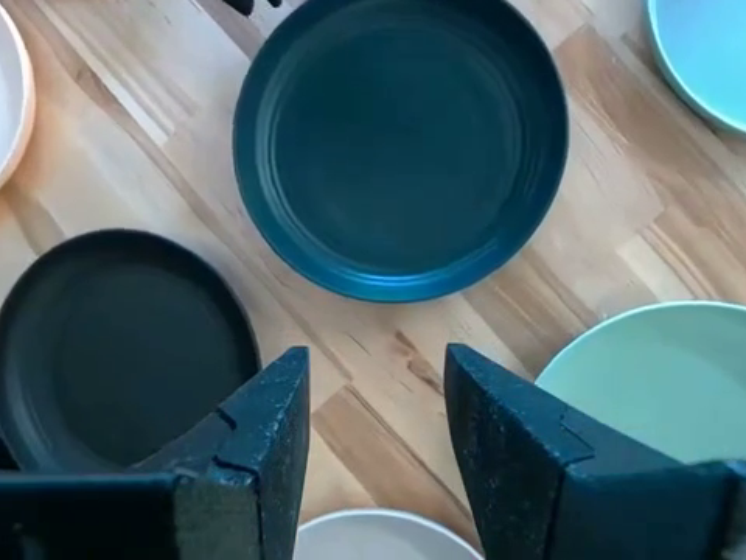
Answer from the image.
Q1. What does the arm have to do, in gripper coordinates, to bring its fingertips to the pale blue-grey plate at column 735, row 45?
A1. right: 229 millimeters, then up: 82 millimeters, then forward: 233 millimeters

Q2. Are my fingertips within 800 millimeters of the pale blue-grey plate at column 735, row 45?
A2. yep

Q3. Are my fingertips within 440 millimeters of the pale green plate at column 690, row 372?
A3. yep

